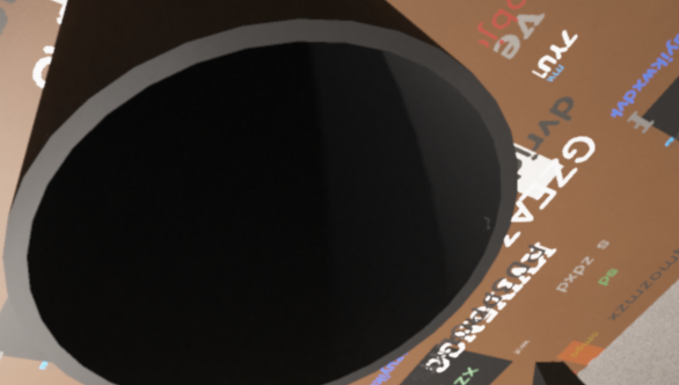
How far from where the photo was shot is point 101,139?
157mm

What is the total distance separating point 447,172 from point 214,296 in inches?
2.14

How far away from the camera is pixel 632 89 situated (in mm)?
275

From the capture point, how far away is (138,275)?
0.465 feet

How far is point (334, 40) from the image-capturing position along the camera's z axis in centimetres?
9.1

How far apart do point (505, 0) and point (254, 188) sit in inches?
4.48

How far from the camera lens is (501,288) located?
1.085 feet

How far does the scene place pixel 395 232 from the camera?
5.80 inches

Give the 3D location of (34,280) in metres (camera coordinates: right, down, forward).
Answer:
(-0.045, 0.013, 0.105)

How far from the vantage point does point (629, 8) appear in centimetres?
25.0

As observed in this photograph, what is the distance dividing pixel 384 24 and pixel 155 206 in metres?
0.085

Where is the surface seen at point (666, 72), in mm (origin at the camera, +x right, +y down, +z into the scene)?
(125, -46, 275)

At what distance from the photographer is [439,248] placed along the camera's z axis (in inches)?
5.39
